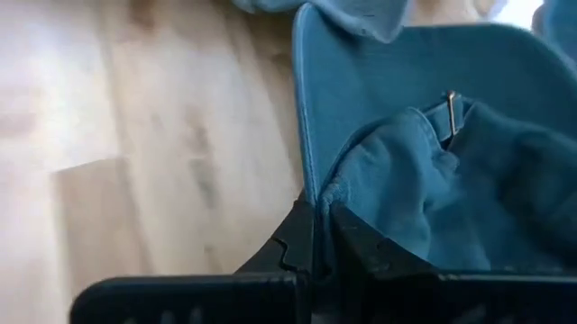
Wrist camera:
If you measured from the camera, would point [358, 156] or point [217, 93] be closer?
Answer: point [358, 156]
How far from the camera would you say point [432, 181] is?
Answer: around 149 mm
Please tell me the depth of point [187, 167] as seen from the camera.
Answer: around 177 mm
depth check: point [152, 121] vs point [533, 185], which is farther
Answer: point [152, 121]
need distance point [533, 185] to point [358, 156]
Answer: around 103 mm
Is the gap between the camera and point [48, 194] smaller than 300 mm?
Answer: yep
